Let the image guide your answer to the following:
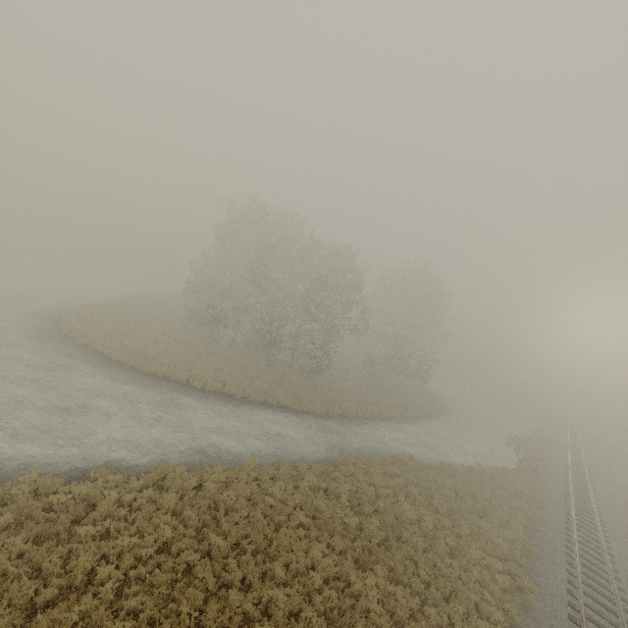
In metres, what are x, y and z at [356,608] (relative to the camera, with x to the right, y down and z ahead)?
(1.42, 9.79, 10.43)

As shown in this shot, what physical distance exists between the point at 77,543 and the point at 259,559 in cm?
589

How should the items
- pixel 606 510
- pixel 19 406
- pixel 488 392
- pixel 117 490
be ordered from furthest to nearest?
1. pixel 488 392
2. pixel 606 510
3. pixel 19 406
4. pixel 117 490

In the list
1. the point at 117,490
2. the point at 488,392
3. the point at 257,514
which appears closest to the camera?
the point at 117,490

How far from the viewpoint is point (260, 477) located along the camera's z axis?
51.5 ft

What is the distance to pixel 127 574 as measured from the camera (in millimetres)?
9531

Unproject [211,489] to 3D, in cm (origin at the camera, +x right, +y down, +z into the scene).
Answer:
(-442, 754, 1352)

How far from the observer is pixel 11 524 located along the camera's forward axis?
9742mm

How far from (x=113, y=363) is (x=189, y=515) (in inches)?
589

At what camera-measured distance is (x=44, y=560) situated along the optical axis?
346 inches

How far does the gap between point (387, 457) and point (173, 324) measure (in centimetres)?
2643

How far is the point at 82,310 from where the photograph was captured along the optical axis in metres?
30.3

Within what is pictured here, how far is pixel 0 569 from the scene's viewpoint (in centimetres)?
838

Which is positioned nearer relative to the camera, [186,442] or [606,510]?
[186,442]

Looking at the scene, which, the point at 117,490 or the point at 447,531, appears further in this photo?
the point at 447,531

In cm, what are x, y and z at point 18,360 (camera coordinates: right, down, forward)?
(-1775, 280, 1884)

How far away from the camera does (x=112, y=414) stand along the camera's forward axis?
17141 mm

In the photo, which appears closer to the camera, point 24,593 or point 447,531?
point 24,593
